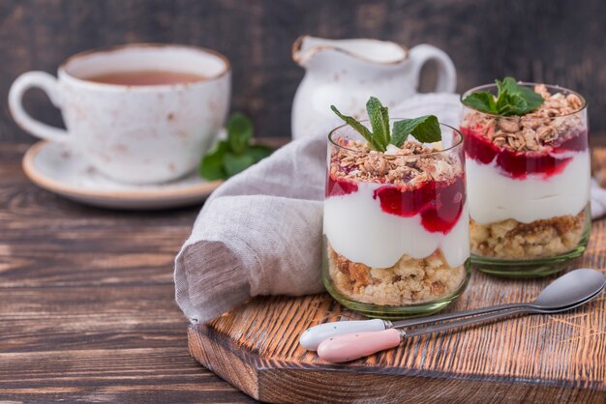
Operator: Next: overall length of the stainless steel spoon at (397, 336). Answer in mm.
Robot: 133mm.
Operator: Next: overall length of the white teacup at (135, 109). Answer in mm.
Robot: 140mm.
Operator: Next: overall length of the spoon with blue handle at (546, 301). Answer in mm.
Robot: 156mm.
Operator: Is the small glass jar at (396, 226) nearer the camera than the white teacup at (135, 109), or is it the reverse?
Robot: The small glass jar.
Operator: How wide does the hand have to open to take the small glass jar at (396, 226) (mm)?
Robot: 69mm.
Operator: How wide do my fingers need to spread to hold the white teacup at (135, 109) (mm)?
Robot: 90mm.
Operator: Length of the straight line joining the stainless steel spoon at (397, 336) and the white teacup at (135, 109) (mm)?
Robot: 292mm.
